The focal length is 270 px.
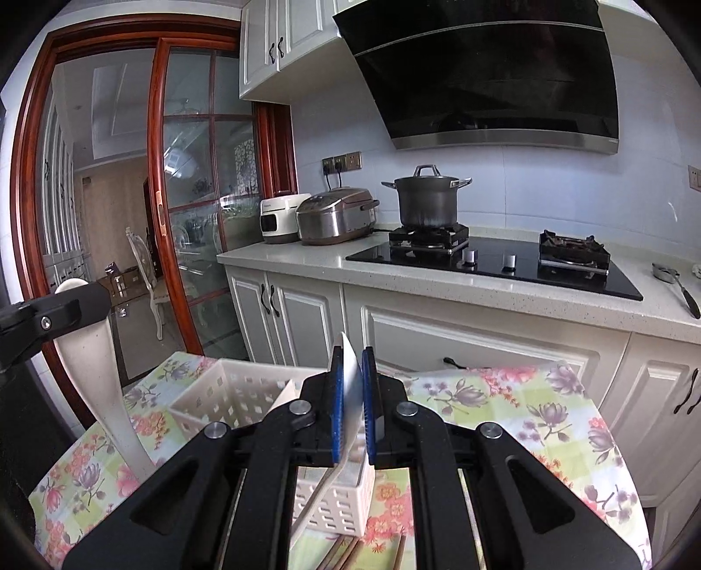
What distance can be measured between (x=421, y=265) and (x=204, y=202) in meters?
1.21

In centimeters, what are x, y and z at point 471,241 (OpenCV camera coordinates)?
(41.5, -16.7, 86.6)

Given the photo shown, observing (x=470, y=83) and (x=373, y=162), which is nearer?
(x=470, y=83)

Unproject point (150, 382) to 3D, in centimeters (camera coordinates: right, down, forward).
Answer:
(-40.9, 18.8, 41.3)

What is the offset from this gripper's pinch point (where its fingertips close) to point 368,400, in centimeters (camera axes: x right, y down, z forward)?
(0.4, 0.2, -4.1)

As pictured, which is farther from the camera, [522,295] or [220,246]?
[220,246]

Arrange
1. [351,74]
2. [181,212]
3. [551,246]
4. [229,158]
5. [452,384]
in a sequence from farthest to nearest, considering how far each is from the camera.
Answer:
[229,158]
[181,212]
[351,74]
[551,246]
[452,384]

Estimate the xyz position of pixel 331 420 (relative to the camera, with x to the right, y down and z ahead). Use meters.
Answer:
(-0.006, 0.039, 0.075)

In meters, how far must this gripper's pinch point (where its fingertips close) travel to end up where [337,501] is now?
0.11

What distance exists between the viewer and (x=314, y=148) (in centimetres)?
137.9

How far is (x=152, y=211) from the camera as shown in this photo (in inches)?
39.51

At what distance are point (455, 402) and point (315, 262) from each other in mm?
594

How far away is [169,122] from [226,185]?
518 millimetres

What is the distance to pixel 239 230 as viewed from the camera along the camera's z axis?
4.801ft

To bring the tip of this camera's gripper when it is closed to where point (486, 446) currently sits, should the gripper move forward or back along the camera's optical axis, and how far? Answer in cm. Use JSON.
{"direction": "back", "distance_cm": 7.0}

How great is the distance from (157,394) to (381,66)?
1152mm

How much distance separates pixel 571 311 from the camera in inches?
14.83

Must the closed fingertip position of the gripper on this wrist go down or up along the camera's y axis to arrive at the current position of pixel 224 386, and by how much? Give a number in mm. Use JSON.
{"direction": "down", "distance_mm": 53}

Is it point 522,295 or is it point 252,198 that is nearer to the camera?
point 522,295

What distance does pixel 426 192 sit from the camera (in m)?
0.73

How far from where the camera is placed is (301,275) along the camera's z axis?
822 millimetres

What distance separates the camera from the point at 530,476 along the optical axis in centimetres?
4.6

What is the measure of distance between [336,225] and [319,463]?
1003 mm

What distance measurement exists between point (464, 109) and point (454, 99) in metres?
0.05

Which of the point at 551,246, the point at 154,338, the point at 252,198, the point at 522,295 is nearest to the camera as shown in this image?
the point at 522,295

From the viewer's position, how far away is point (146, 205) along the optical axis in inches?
165.40

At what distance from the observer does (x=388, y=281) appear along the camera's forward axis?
24.71 inches
